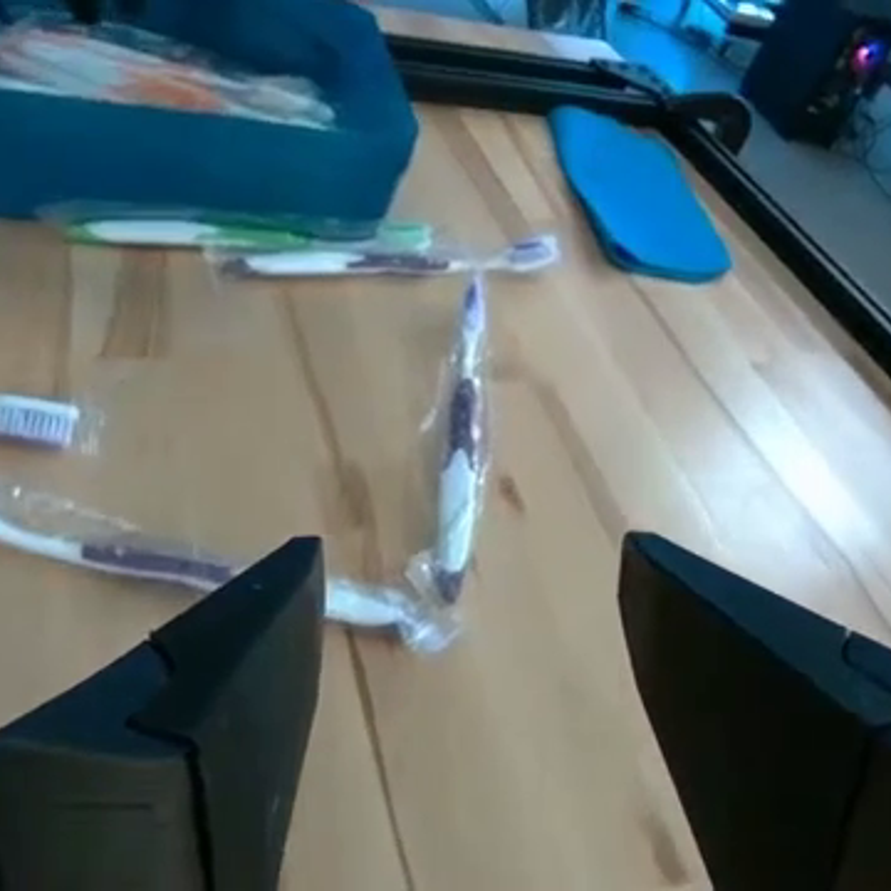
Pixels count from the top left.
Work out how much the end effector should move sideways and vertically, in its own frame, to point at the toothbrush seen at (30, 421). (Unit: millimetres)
151 millimetres left / 42 millimetres down.
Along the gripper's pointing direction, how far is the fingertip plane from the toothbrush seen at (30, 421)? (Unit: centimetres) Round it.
18 centimetres.
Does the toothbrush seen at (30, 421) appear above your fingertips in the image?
Yes.
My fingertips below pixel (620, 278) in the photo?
Yes.
